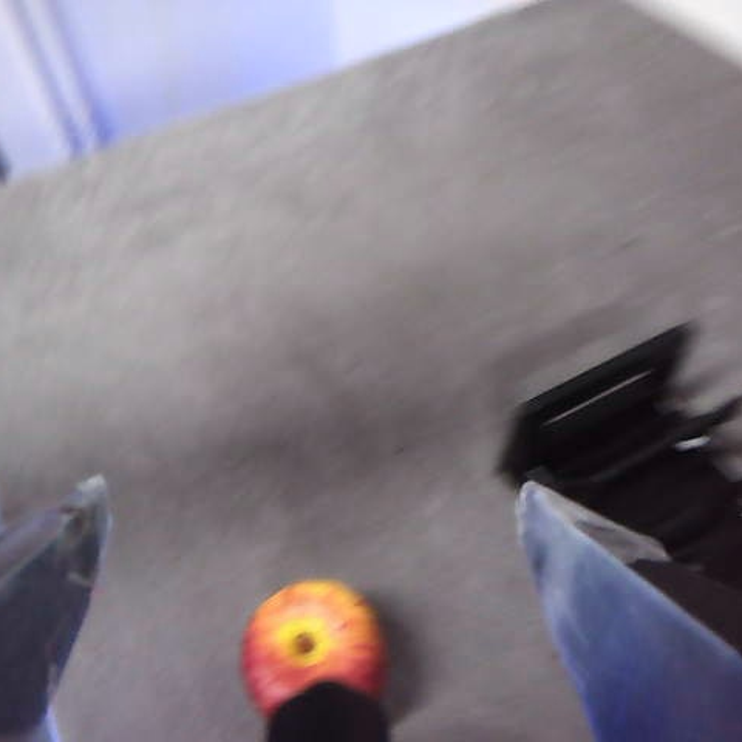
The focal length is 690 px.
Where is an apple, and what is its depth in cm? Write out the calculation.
Pixel: (313, 633)
Edges: (243, 656), (379, 631)
Span in pixels = sqrt((379 - 243)^2 + (656 - 631)^2) = 138 px
Physical span: about 6.5 cm
Distance = focal length * physical span / span in pixels = 690 * 6.5 / 138 = 32.5 cm
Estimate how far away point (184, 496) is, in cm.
43.7
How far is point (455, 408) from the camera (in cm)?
46.2
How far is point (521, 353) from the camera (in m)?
0.485
